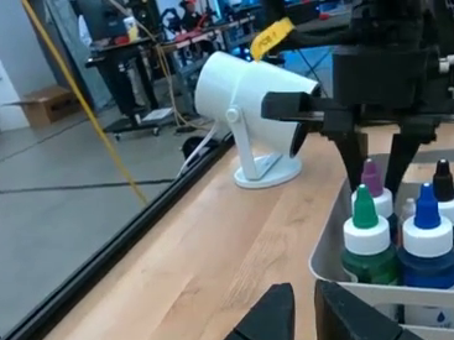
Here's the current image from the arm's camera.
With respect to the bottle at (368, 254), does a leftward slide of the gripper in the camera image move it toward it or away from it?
away from it
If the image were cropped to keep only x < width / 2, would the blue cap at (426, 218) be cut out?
yes
